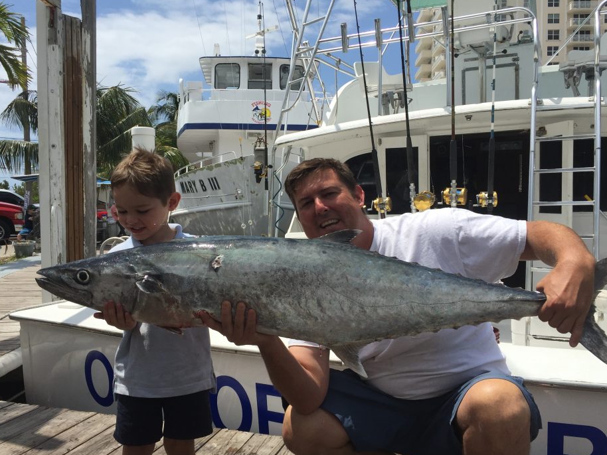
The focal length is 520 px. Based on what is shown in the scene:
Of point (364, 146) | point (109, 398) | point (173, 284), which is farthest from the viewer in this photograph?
point (364, 146)

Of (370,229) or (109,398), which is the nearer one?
(370,229)

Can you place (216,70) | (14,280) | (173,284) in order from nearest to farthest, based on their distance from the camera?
(173,284) < (14,280) < (216,70)

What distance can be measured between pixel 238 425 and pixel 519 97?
4.68 metres

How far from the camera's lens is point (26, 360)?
3.87m

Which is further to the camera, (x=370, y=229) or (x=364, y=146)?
(x=364, y=146)

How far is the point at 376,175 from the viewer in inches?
175

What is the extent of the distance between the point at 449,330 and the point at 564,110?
10.3 feet

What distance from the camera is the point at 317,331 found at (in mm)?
1534

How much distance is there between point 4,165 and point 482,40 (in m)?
22.2

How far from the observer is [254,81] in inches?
669

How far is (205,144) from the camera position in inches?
750

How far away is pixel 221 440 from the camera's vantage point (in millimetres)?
2863

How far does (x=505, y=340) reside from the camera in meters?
3.92

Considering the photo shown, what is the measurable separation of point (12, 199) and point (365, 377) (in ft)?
70.3

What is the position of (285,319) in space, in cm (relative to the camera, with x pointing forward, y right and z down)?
(154, -5, 27)

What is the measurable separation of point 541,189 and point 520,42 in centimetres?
209

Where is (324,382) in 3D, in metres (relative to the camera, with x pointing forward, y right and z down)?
(2.01, 0.08, 0.61)

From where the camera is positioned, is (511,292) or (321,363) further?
(321,363)

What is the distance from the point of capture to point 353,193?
205 cm

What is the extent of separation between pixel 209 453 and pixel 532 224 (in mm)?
1984

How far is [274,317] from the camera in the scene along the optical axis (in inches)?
60.6

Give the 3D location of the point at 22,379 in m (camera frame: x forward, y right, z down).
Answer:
(5.01, -2.77, 1.49)
